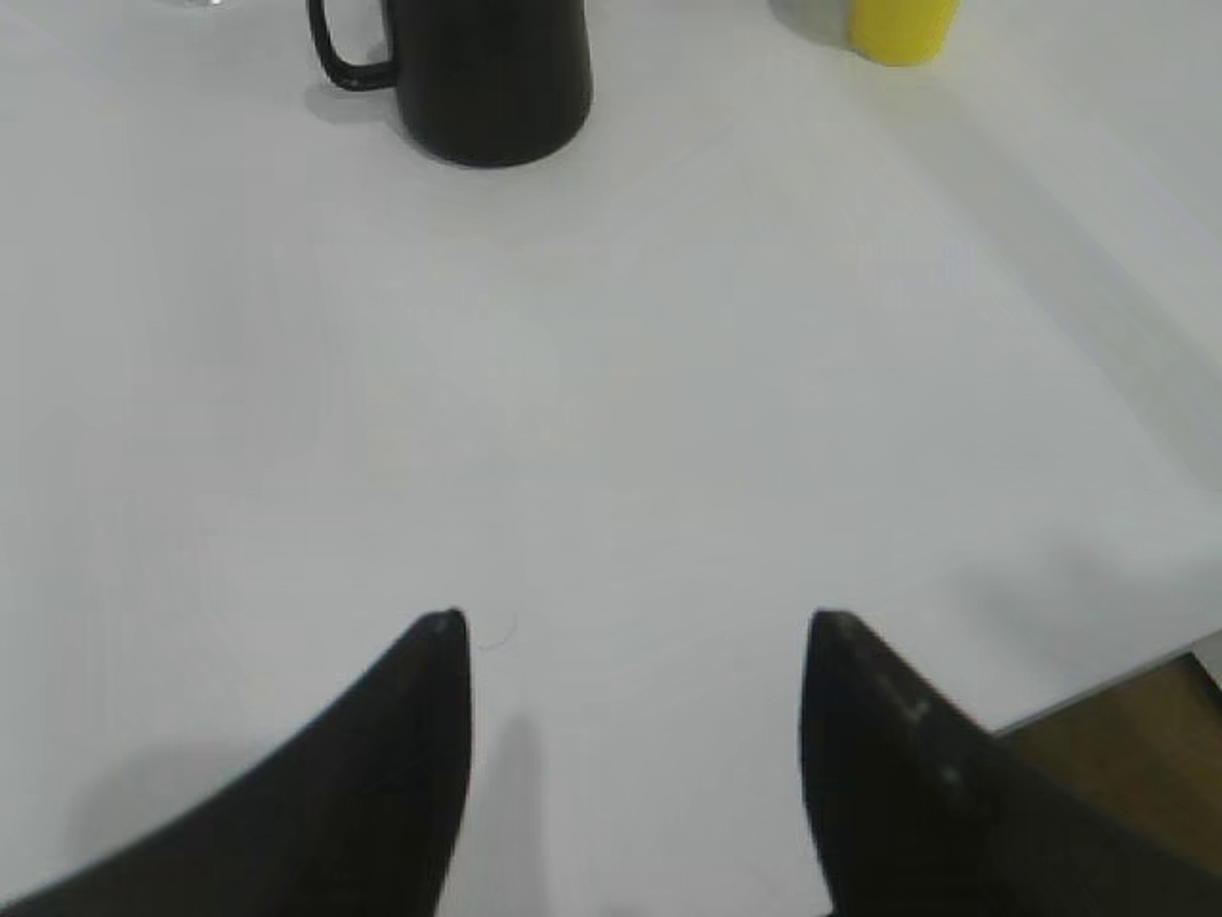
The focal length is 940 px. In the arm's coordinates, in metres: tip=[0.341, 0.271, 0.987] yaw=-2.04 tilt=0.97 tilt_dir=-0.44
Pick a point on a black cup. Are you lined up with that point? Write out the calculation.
Black cup: at (489, 75)
Spot straight below the gripper: (643, 884)
Gap right in the picture ≈ -0.059 m
Gap up in the picture ≈ 0.291 m
Picture right, in the arm's axes = (cos(yaw), sin(yaw)) = (cos(-2.04), sin(-2.04)) = (-0.452, -0.892)
Picture up, in the arm's axes = (-sin(yaw), cos(yaw)) = (0.892, -0.452)
Move = gap right × picture right + gap up × picture up = -0.059 × (-0.452, -0.892) + 0.291 × (0.892, -0.452) = (0.286, -0.079) m
New position = tip + move = (0.341, 0.271) + (0.286, -0.079) = (0.627, 0.192) m
Length of the move = √(0.286² + (-0.079)²) = 0.297 m
Lined up (within 0.02 m)? 0.297 ≥ 0.02, so no
